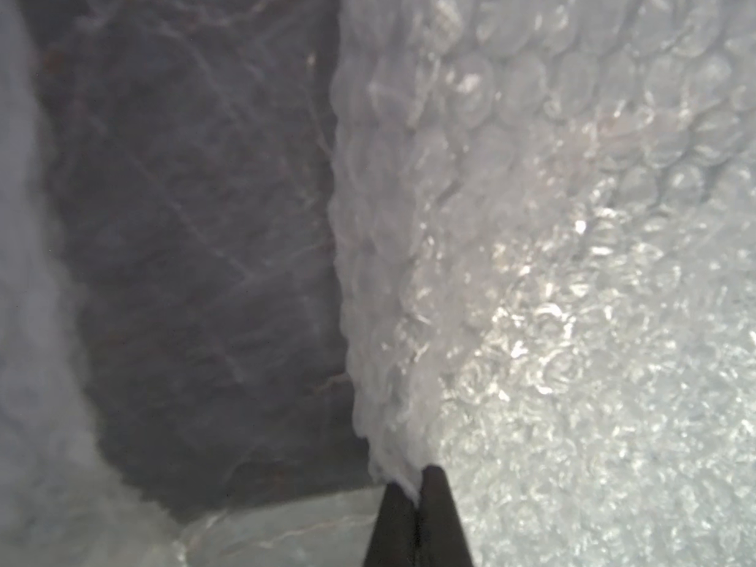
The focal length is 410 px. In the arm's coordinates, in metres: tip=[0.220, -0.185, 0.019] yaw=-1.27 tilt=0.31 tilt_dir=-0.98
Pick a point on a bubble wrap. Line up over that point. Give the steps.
Bubble wrap: pixel (661, 214)
Spot straight below the gripper: (401, 480)
Offset right in the picture ≈ 0.054 m
Offset up in the picture ≈ 0.059 m
Picture right, in the arm's axes = (cos(yaw), sin(yaw)) = (cos(-1.27), sin(-1.27)) = (0.296, -0.955)
Picture up, in the arm's axes = (-sin(yaw), cos(yaw)) = (0.955, 0.296)
Move = offset right × picture right + offset up × picture up = 0.054 × (0.296, -0.955) + 0.059 × (0.955, 0.296) = (0.072, -0.034) m
New position = tip + move = (0.220, -0.185) + (0.072, -0.034) = (0.292, -0.219) m
Distance to move = √(0.072² + (-0.034)²) = 0.080 m
Lined up already (within 0.02 m)? 0.080 ≥ 0.02, so no
